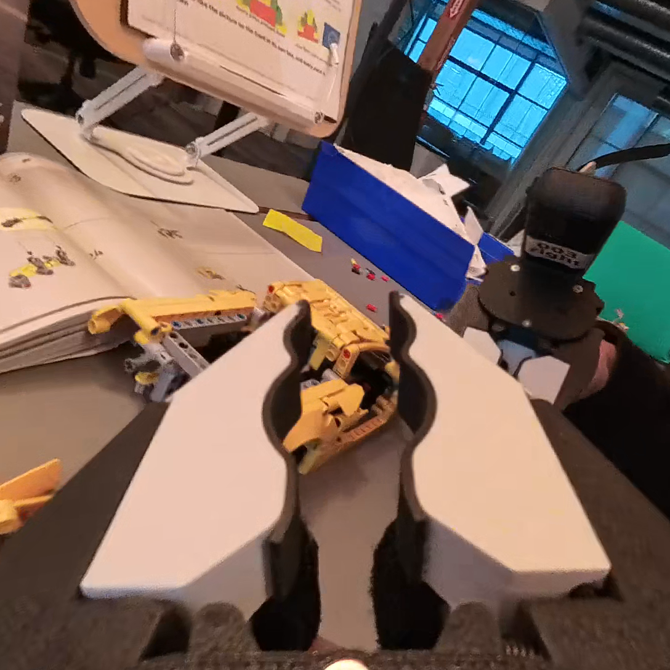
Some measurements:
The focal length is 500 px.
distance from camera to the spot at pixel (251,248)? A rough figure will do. 21in
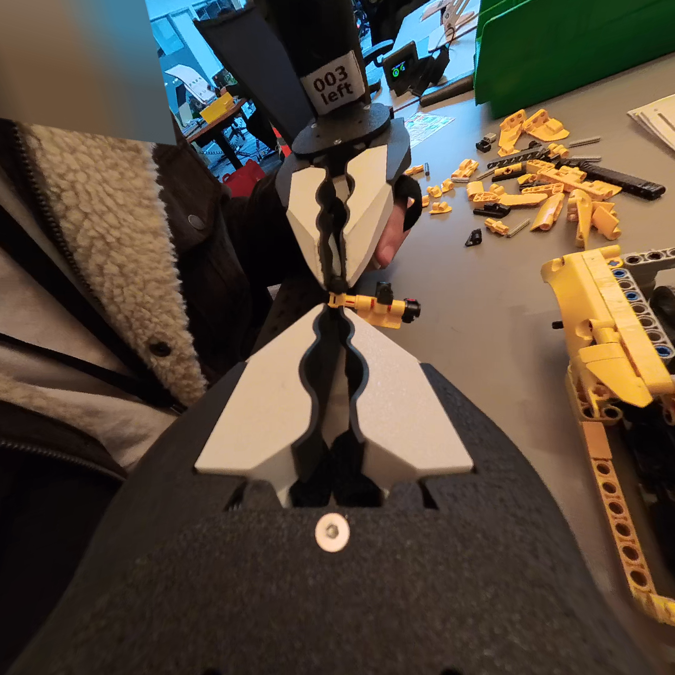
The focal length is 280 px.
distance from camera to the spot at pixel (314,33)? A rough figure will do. 7in
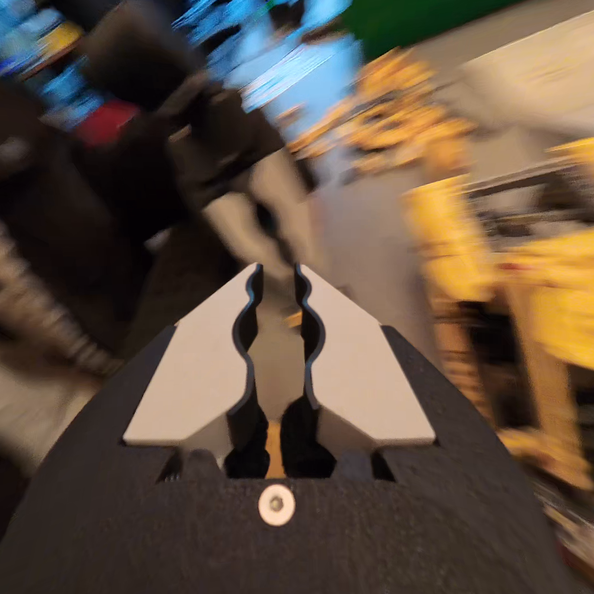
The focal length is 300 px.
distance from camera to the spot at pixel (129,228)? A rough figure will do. 14in
